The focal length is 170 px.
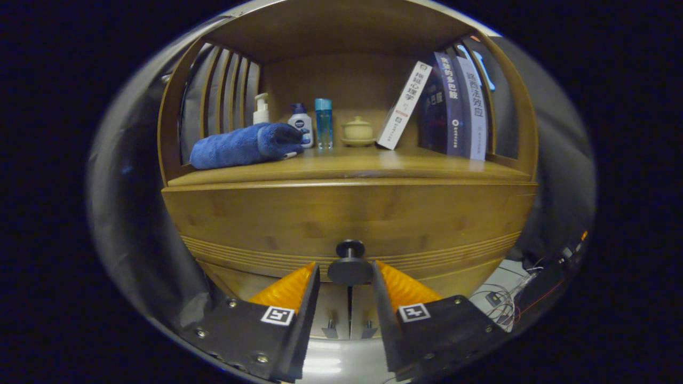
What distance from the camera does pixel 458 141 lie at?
254 mm

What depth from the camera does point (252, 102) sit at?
36.5cm

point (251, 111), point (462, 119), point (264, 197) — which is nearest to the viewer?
point (264, 197)

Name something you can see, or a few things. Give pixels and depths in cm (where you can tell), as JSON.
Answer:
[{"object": "blue-capped white bottle", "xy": [301, 124], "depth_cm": 37.7}, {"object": "small lidded ceramic jar", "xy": [358, 131], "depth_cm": 35.1}, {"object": "countertop", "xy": [347, 169], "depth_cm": 14.8}, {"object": "rolled blue towel", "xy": [243, 145], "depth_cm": 19.0}, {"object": "clear blue bottle", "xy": [323, 122]}, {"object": "white pump bottle", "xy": [261, 109], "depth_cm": 34.2}]

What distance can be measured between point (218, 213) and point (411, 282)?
191 mm

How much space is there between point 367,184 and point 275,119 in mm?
451

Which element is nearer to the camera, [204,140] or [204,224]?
[204,224]

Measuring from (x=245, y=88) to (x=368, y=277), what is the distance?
20.59 inches

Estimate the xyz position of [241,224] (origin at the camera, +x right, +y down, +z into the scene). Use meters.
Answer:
(-0.105, 0.029, 0.152)

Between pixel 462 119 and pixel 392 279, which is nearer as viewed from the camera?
pixel 392 279

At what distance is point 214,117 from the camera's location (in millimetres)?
241

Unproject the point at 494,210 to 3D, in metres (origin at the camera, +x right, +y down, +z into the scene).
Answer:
(0.177, 0.015, 0.150)

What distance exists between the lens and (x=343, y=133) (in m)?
0.37

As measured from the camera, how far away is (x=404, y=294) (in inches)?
3.33

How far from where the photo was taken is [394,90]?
39.2cm

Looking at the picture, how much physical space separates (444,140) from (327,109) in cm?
26.2

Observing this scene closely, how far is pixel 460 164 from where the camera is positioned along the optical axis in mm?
180

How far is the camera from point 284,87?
0.39 metres
